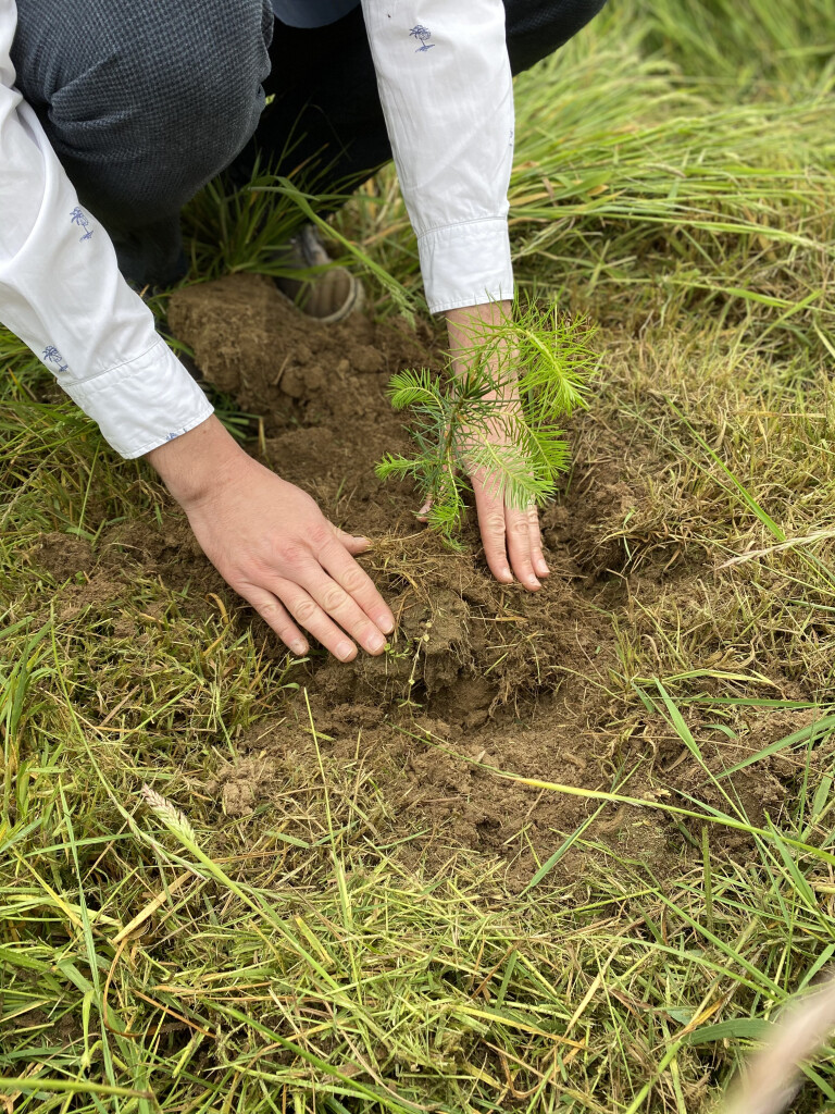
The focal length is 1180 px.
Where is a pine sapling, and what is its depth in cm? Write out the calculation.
Pixel: (495, 416)
Edge pixels: (423, 498), (576, 322)
Size in the image = √((576 - 423)² + (498 - 322)²) = 233 px
True size ≈ 16.9 cm
Depth = focal length · true size / size in the image = 1180 · 16.9 / 233 = 85.6 cm
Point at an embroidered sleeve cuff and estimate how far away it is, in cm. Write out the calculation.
Pixel: (142, 401)
Edge pixels: (74, 401), (204, 396)
Size in the image = √((204 - 74)² + (401 - 396)²) = 130 px
True size ≈ 9.3 cm
Depth = focal length · true size / size in the image = 1180 · 9.3 / 130 = 84.4 cm
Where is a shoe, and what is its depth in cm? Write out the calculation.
Pixel: (320, 285)
Edge pixels: (289, 240), (344, 319)
Size in the image = √((344 - 289)² + (319 - 240)²) = 96 px
True size ≈ 8.9 cm
Depth = focal length · true size / size in the image = 1180 · 8.9 / 96 = 109.4 cm
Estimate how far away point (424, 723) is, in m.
0.877
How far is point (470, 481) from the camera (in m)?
0.935
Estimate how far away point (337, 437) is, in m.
1.001
